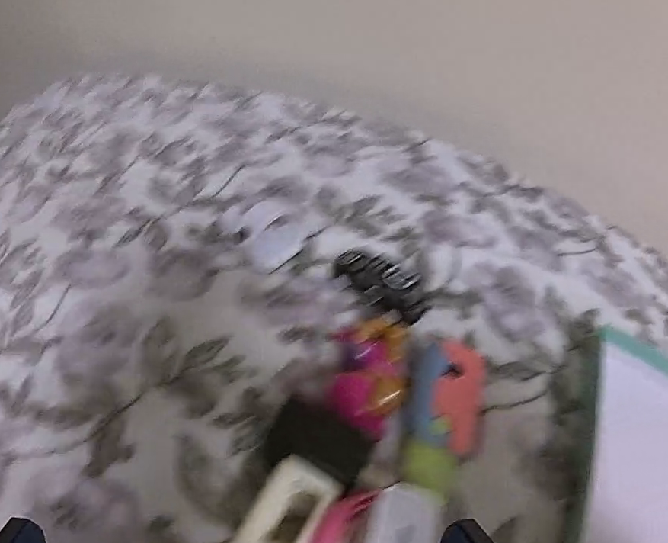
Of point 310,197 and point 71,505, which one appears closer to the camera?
point 71,505

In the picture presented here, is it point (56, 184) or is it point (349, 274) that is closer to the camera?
point (349, 274)

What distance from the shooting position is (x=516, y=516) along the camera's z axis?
0.227 m

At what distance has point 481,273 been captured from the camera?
358 millimetres

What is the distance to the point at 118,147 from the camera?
465mm

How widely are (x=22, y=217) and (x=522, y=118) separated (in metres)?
0.516

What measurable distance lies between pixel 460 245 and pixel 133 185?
296 mm

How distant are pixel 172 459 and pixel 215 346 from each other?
0.080 metres

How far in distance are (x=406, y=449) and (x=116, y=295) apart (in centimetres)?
22.4

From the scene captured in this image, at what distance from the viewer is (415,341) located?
30.5 centimetres

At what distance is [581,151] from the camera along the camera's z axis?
447 millimetres

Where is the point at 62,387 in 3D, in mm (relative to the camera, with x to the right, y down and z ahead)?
(-171, 68, 253)

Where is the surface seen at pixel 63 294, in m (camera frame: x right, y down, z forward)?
(-0.199, 0.009, 0.308)

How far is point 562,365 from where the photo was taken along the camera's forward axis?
1.003ft

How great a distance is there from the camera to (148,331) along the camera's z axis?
29.1 centimetres

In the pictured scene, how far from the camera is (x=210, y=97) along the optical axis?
55.3cm

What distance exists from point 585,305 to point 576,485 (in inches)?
6.50

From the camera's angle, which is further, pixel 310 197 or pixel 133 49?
pixel 133 49

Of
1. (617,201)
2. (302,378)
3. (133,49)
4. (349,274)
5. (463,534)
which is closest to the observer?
(463,534)

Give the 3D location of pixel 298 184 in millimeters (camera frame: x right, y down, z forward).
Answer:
(-29, -79, 420)

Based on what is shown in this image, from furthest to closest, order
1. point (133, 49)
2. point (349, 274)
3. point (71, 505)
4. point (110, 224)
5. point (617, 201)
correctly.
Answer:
point (133, 49) → point (617, 201) → point (110, 224) → point (349, 274) → point (71, 505)

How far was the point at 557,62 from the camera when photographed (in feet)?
1.339

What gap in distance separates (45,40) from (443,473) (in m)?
0.938
